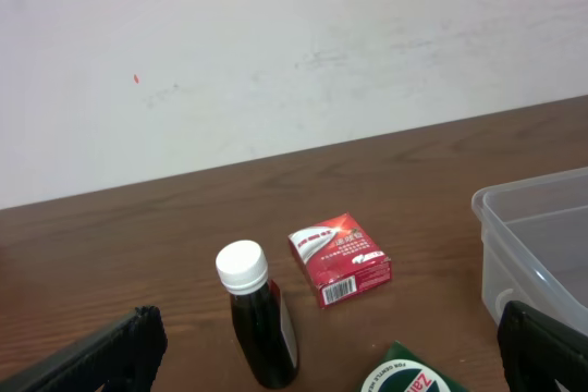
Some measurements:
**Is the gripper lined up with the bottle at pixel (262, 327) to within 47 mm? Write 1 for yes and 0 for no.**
0

